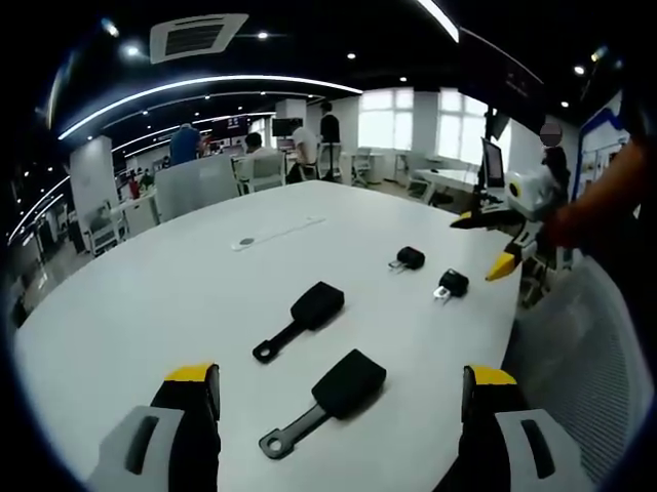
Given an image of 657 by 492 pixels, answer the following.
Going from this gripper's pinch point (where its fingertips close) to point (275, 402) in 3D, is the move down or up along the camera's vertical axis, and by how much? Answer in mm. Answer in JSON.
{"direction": "down", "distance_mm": 98}

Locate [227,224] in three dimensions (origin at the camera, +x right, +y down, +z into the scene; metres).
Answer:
(-0.370, -0.123, 0.647)

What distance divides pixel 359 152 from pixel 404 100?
5.025 feet

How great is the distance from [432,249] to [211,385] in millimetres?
510

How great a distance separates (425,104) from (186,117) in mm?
5630

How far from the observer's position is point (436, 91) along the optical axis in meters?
2.842

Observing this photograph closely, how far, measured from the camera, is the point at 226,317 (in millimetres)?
307

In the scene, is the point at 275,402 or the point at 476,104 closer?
the point at 275,402

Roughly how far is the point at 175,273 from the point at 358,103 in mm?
5335

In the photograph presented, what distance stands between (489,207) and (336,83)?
5169 millimetres

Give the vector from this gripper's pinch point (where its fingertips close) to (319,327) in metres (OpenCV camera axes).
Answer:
(-0.031, 0.034, 0.182)

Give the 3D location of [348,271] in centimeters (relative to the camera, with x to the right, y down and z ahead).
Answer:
(1.8, 1.8, 41.5)

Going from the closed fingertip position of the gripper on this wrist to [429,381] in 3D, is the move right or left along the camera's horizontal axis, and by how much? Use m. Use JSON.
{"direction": "right", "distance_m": 0.104}

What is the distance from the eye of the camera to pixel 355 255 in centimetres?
46.5

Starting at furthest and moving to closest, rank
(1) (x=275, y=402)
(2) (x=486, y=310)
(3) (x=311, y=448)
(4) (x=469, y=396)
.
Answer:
(2) (x=486, y=310) > (1) (x=275, y=402) > (3) (x=311, y=448) > (4) (x=469, y=396)

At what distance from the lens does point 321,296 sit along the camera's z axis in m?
0.312

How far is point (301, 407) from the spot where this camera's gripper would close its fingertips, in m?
0.134

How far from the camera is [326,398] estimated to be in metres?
0.187

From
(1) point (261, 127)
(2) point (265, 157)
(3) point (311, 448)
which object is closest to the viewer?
(3) point (311, 448)

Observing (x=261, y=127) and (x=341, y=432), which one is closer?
(x=341, y=432)

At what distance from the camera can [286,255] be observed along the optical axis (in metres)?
0.467

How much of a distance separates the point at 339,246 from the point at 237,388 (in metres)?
0.370

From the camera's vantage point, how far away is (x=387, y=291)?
0.364 metres

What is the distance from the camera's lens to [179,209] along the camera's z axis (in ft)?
2.820

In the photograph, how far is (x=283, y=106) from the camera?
4487 mm

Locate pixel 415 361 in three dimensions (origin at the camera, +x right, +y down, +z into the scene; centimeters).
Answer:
(9.6, 12.6, 24.4)

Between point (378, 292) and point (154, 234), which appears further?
point (154, 234)
